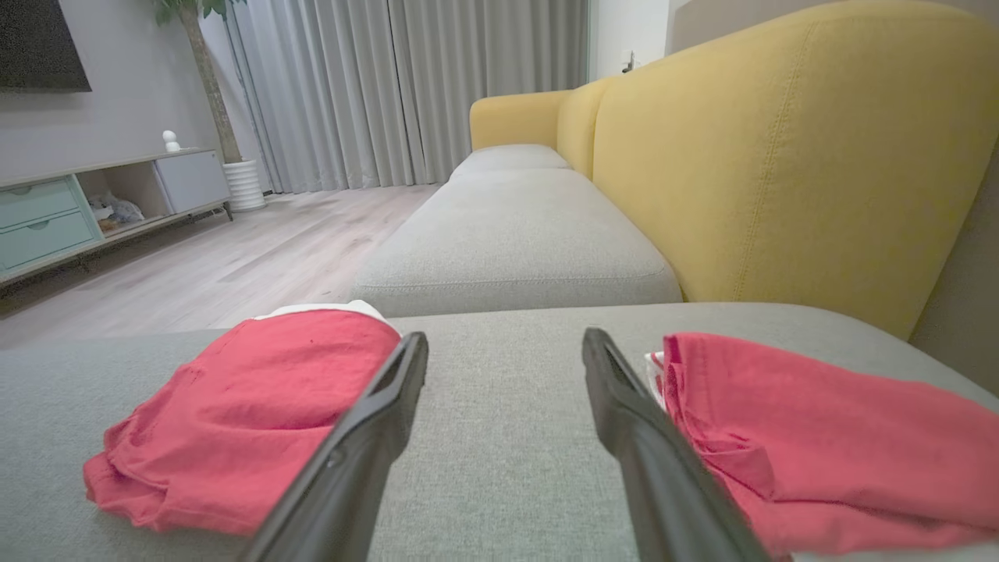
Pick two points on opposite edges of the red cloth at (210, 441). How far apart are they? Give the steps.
Real size ≈ 15.7 cm
Opposite edges: (145, 526), (312, 311)
Size in the image = √((312 - 145)² + (526 - 311)²) = 272 px
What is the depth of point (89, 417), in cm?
28.4
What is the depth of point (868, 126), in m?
0.415
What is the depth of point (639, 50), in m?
1.798
